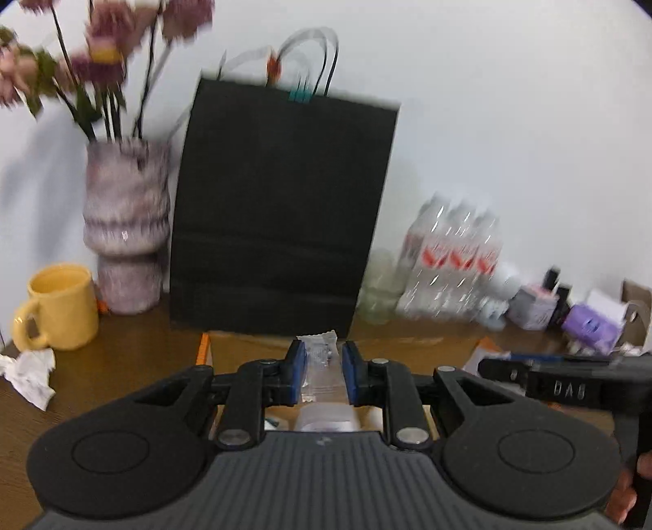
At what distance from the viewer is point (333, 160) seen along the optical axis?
35.0 centimetres

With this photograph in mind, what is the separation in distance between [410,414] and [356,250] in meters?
0.33

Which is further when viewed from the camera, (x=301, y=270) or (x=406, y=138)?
(x=406, y=138)

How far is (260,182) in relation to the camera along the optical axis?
347 mm

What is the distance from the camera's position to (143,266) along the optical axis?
36.9 centimetres

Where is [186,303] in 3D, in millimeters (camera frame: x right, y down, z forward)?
(-182, 40, 374)

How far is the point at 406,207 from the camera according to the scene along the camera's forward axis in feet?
1.68

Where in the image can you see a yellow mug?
(61, 306)

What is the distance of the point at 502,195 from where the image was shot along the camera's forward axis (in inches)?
21.03

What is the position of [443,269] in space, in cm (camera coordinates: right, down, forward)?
(21.0, -0.7, 50.7)

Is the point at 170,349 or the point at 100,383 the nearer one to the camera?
the point at 100,383

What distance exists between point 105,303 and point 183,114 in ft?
1.00

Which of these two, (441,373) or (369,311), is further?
(369,311)

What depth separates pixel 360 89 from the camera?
41.8 centimetres

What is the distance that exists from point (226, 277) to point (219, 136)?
177 millimetres

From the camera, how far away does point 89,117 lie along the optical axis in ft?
0.83

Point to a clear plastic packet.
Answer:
(322,359)

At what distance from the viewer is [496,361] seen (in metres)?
0.19

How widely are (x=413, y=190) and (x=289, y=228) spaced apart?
0.25 meters
